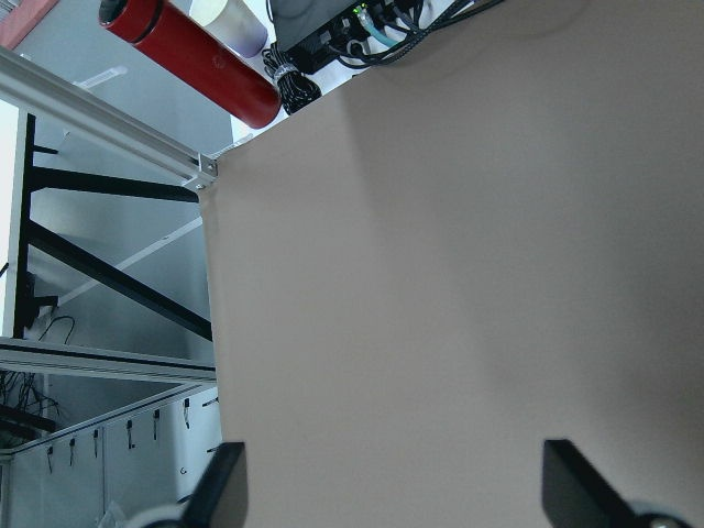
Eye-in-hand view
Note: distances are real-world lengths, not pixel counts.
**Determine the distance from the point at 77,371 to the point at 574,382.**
Roughly 98.6 cm.

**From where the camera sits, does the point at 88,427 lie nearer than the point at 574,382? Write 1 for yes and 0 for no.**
0

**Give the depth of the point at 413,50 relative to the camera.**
Roughly 50.2 cm.

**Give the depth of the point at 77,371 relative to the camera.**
Roughly 103.1 cm.

